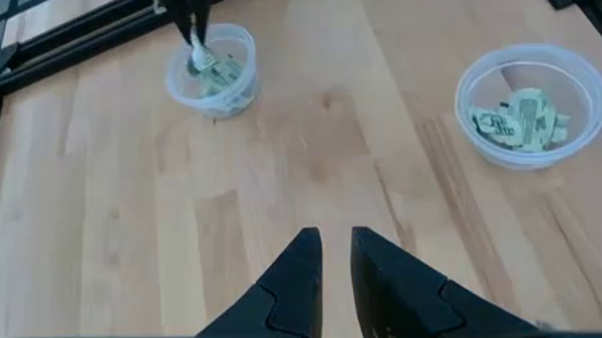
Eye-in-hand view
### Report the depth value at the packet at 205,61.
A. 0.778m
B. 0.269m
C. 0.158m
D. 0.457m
D.

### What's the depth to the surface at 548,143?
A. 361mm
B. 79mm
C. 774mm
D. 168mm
A.

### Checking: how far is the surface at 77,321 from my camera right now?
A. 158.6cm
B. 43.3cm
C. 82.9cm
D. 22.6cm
B.

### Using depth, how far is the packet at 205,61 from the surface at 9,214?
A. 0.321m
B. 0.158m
A.

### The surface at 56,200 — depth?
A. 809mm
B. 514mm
B.

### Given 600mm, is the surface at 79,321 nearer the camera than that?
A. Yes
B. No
A.

